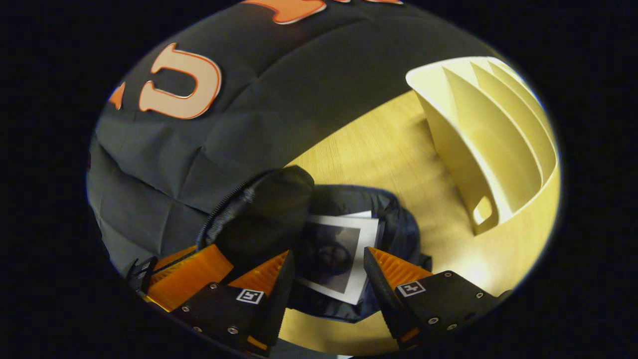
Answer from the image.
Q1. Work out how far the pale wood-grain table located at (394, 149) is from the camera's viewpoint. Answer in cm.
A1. 32.7 cm

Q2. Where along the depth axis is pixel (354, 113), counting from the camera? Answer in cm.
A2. 42.7 cm

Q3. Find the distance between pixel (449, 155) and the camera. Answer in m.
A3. 0.178 m

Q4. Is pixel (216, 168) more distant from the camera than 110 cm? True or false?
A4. False

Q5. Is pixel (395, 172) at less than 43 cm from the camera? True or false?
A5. True

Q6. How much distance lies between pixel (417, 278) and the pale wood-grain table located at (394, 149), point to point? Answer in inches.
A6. 12.5 in

